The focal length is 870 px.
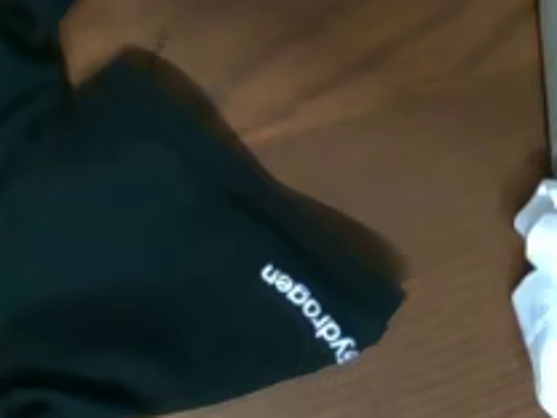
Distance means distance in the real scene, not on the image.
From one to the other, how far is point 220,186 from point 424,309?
9.3cm

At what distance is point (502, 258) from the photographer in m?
0.347

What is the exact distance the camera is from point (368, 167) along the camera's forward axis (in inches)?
13.84

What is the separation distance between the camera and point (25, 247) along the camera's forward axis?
0.342 m

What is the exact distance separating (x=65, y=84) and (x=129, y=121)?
31mm

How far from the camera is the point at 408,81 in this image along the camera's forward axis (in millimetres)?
358

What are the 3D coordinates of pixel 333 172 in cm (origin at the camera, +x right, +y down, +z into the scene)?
(2.1, -1.4, 35.1)

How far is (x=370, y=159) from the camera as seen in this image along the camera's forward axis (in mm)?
352

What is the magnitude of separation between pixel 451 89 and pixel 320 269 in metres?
0.090

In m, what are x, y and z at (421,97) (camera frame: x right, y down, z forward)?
(0.056, -0.043, 0.357)

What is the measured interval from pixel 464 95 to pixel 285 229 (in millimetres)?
90

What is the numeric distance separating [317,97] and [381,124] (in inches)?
1.09

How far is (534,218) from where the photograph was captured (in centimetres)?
32.8

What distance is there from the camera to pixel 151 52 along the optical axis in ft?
1.172

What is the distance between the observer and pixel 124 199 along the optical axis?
0.346m

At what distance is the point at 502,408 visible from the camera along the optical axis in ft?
1.105

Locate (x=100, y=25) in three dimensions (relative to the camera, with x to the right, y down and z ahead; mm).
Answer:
(-73, -74, 359)
